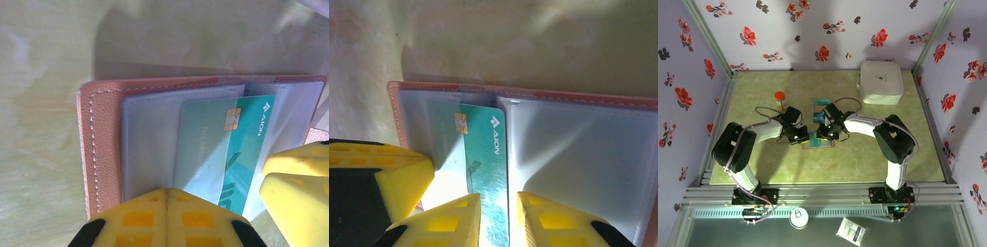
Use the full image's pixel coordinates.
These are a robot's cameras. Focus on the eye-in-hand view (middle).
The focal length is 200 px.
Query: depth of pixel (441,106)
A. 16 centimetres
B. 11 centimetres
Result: B. 11 centimetres
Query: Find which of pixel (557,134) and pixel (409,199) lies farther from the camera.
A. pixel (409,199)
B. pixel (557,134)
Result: A. pixel (409,199)
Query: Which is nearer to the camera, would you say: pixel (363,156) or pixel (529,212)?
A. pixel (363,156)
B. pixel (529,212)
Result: B. pixel (529,212)
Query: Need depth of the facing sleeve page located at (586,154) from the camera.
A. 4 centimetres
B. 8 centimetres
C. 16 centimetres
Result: B. 8 centimetres
